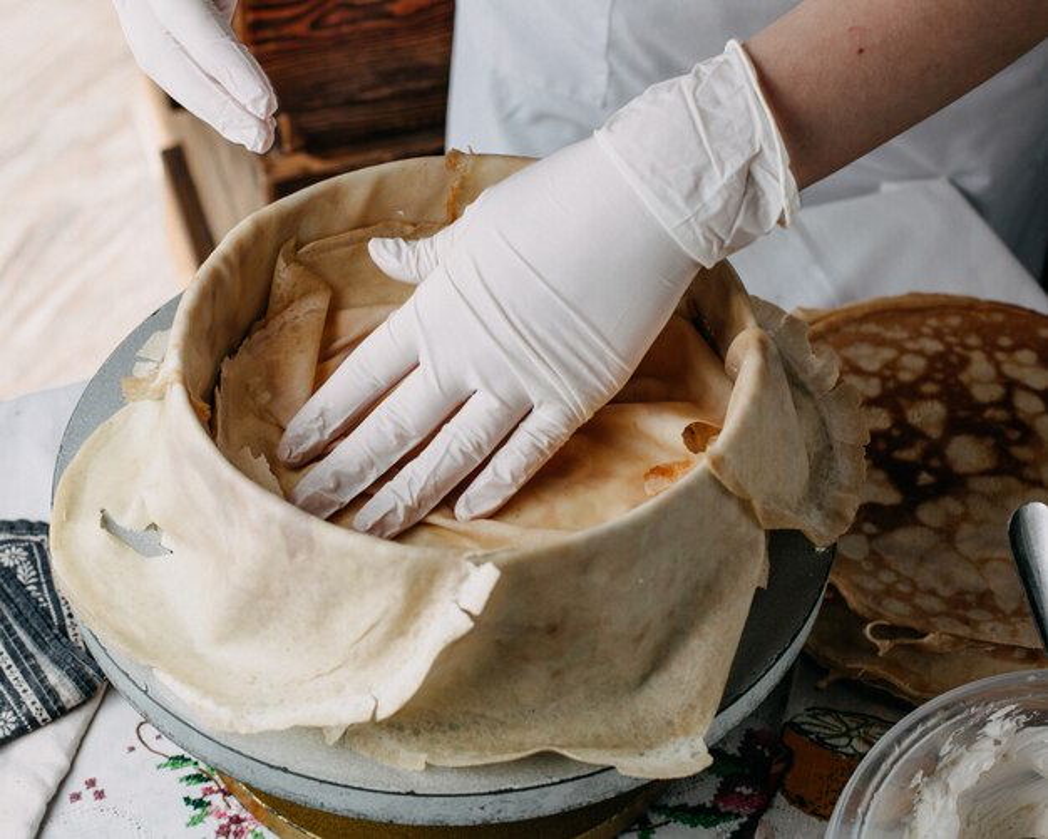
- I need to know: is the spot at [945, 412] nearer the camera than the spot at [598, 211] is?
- no
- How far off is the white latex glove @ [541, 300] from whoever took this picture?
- 665 mm or so.
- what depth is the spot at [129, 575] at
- Roughly 640 mm.
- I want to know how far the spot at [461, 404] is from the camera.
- That's 689 mm.
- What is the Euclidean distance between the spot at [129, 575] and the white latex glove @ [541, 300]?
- Around 176 mm.
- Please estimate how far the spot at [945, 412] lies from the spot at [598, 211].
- Estimated: 243 mm.
